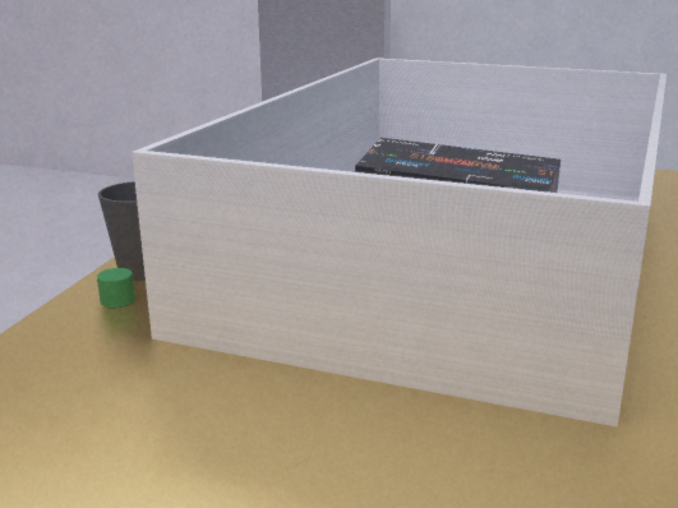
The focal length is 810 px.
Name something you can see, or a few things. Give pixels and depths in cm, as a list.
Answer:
- cylinder [115, 287]: 77.6 cm

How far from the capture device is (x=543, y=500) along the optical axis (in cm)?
50.7

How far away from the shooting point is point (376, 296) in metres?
0.622

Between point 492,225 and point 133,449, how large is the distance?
297 mm

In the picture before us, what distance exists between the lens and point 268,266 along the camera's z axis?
0.650m

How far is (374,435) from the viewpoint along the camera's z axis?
1.893ft

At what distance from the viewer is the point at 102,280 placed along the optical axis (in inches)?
30.51

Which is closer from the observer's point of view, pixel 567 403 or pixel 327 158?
pixel 567 403

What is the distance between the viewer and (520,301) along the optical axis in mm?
579

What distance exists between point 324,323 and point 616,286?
228 mm

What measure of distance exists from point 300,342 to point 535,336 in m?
0.193

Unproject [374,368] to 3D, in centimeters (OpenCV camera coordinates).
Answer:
(2.9, 9.2, 64.5)

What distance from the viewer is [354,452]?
0.558 metres

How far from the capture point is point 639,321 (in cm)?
74.8

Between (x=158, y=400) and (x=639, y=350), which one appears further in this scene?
(x=639, y=350)

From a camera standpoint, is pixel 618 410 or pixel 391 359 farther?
pixel 391 359

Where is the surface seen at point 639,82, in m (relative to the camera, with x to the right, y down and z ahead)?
(0.393, -0.225, 1.050)

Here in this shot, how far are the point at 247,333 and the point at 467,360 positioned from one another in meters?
0.190
